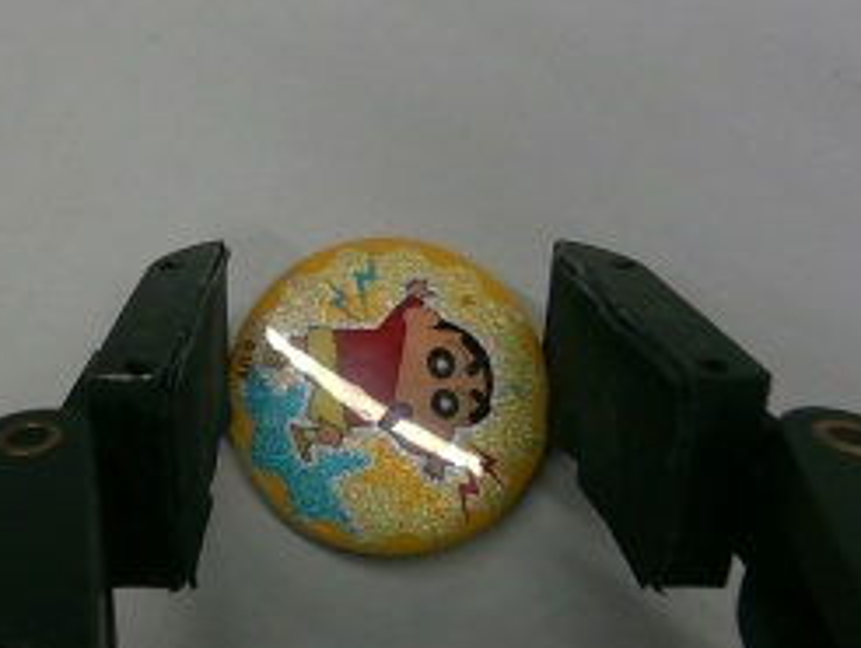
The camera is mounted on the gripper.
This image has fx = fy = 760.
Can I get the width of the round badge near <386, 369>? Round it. 0.04 m
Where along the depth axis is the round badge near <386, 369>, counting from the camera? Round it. 0.09 m
